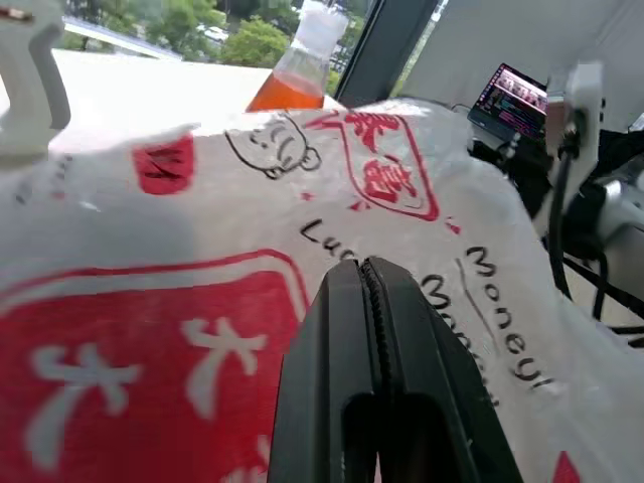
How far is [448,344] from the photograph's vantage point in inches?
2.69

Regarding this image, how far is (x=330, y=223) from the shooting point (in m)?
0.145

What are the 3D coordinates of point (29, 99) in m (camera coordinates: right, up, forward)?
(-0.191, 0.094, 0.257)

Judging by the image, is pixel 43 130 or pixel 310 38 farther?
pixel 310 38

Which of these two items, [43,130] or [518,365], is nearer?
[518,365]

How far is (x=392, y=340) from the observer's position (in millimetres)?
67

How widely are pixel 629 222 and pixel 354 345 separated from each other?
28.9cm

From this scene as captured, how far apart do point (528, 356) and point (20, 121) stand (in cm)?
32.5

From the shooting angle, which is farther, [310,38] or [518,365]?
[310,38]

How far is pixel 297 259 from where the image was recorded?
0.449 ft

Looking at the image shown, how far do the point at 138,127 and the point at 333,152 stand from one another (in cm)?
32.0

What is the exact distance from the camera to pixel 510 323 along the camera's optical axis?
139 millimetres

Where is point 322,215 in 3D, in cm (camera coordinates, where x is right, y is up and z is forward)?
(0.0, 1.0, 14.5)

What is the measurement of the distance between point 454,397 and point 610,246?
0.941 ft

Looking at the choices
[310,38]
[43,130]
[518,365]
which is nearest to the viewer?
[518,365]

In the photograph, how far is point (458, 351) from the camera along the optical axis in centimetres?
6.8

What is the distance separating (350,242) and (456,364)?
3.18 inches

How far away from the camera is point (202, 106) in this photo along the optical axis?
478mm

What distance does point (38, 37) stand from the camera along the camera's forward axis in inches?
9.21

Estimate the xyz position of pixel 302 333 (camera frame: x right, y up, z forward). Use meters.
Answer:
(-0.004, -0.016, 0.072)

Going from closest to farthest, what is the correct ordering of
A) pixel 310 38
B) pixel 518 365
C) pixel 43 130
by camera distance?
pixel 518 365 < pixel 43 130 < pixel 310 38

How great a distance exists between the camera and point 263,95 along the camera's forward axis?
44.6 centimetres
